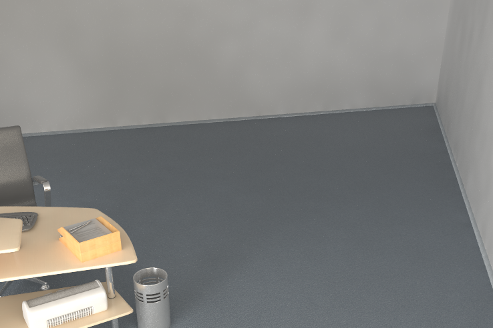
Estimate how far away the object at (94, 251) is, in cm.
322.2
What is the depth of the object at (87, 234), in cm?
319.7
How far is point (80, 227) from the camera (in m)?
3.27
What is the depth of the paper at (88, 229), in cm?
320.5
